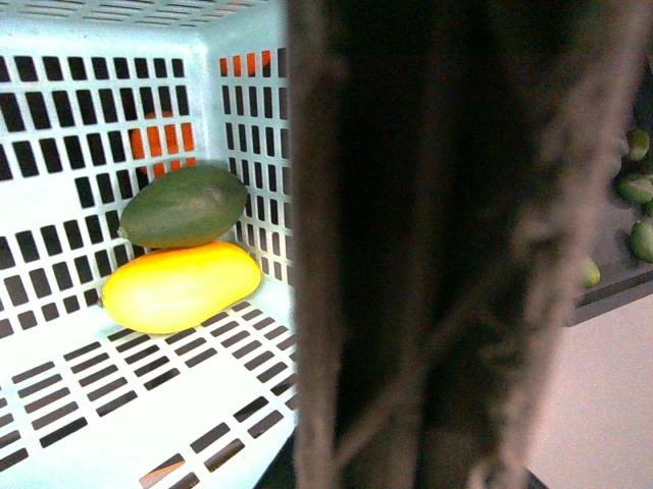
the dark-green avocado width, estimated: 5.3 centimetres
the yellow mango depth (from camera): 27.8 centimetres
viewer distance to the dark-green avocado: 26.9 centimetres
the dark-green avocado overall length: 8.8 centimetres
